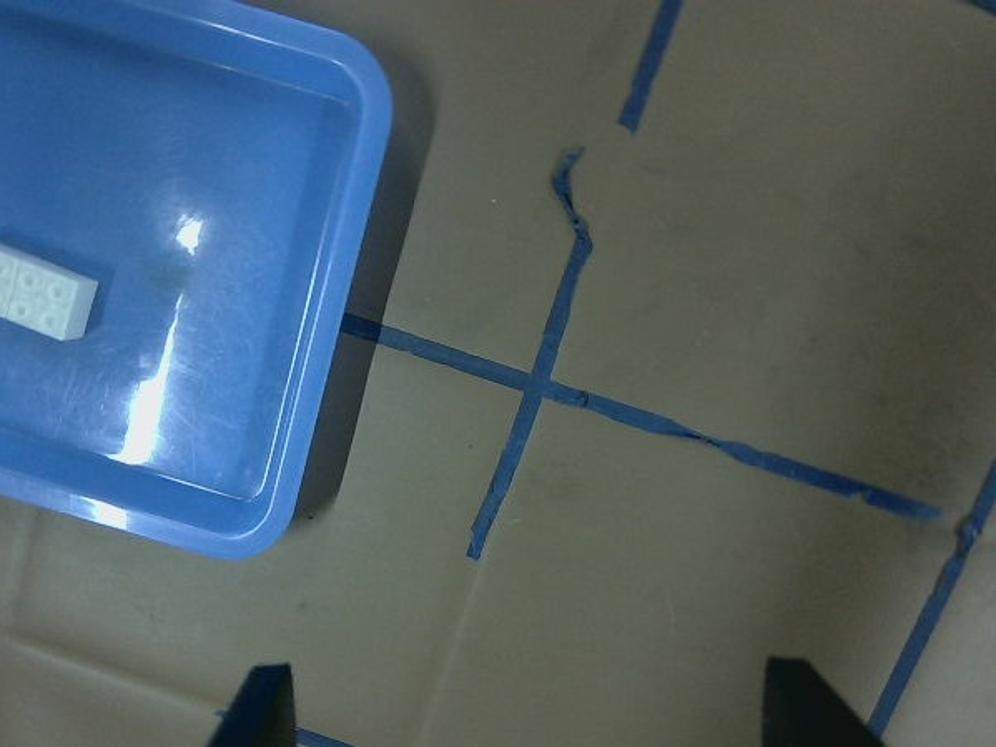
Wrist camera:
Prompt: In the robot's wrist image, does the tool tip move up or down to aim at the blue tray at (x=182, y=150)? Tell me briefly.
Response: Go up to aim at the blue tray.

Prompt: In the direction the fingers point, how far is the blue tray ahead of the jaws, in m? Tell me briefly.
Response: It's 0.254 m.

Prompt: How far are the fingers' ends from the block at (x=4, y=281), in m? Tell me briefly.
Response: About 0.363 m from the block at (x=4, y=281).

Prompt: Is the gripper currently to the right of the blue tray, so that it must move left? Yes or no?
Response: Yes.

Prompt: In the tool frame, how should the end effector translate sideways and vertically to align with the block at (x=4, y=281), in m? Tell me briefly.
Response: Go 0.251 m to the left and 0.091 m up.

